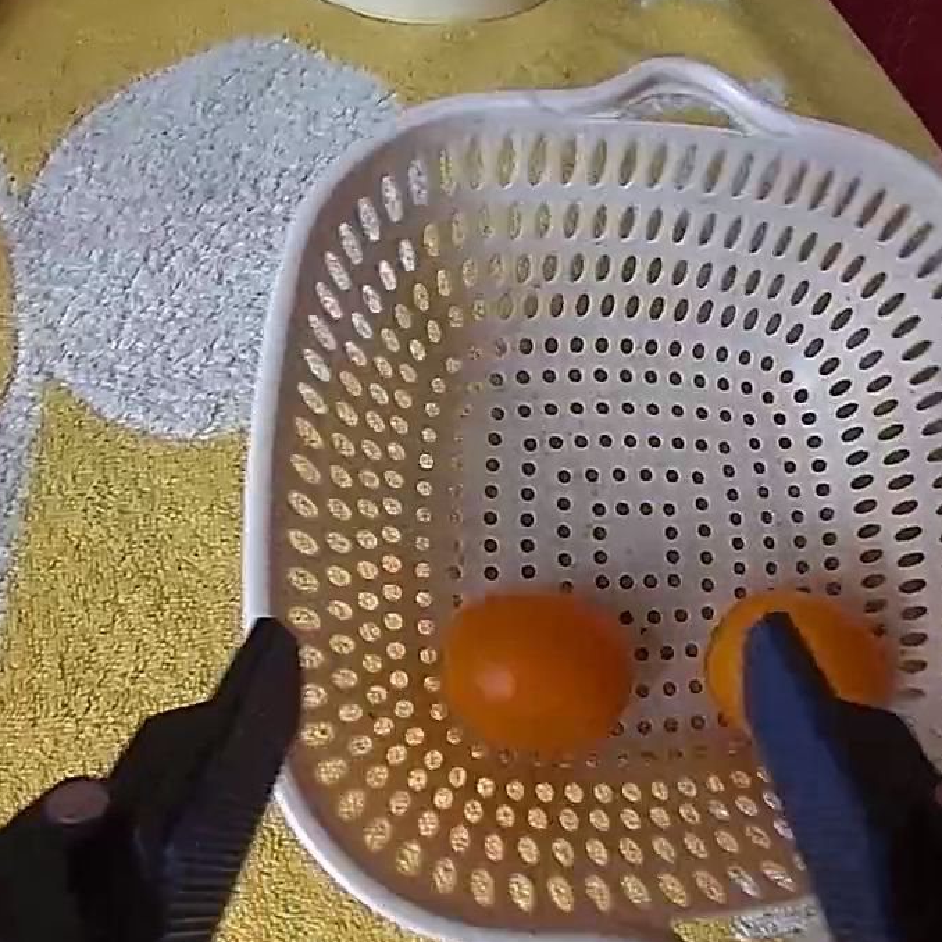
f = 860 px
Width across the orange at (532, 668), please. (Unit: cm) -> Approx. 4.1 cm.
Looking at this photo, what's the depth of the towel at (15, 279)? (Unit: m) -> Approx. 0.227 m.
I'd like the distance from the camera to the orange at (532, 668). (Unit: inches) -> Approx. 6.7 in.
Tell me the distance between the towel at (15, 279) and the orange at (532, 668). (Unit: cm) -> Approx. 19.1 cm.
